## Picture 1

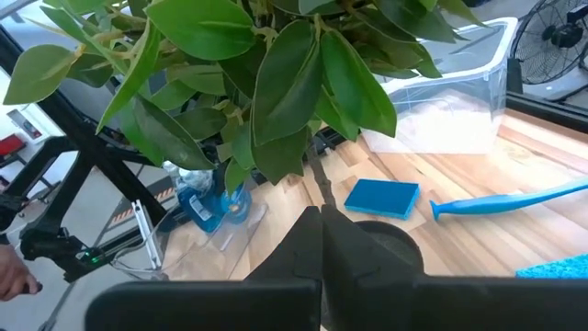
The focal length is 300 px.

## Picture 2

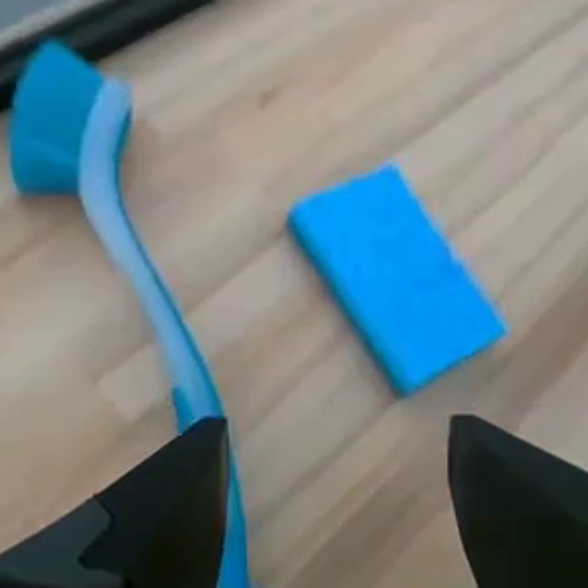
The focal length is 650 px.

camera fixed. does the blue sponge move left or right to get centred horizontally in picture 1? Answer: left
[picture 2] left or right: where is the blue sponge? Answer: right
